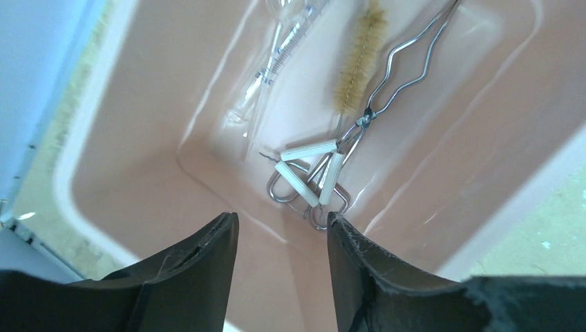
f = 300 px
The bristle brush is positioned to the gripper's right.
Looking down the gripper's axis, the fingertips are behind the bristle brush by 6.0 inches.
